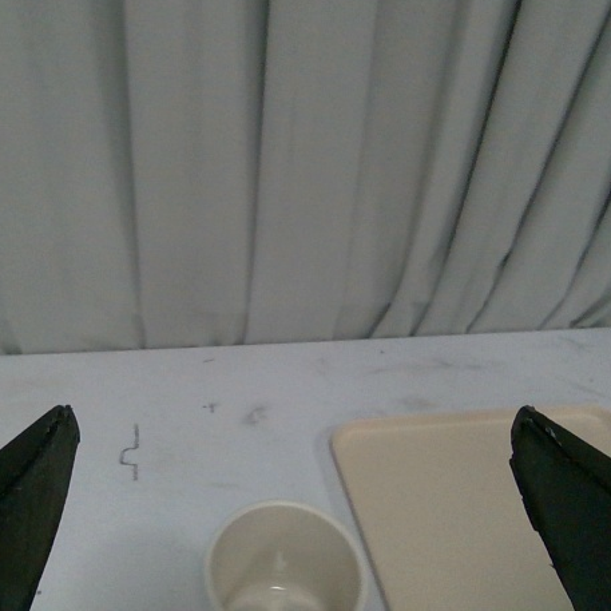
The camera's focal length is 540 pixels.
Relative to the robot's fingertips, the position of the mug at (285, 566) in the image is lower.
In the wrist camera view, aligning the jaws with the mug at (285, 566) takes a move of 2.7 centimetres to the right and 27.9 centimetres down.
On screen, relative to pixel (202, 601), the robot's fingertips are higher.
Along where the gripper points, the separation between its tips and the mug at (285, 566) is 15.0 centimetres.
